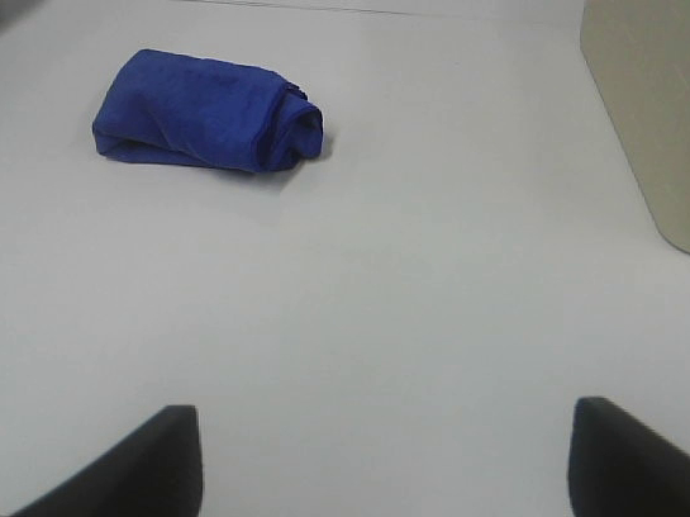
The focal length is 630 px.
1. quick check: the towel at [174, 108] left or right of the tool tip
Left
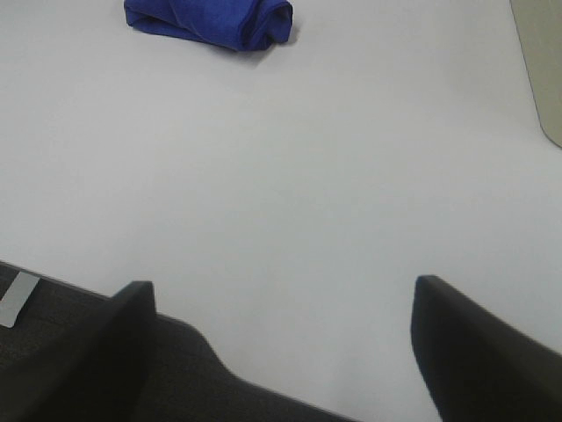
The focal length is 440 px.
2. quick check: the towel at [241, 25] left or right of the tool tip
Left
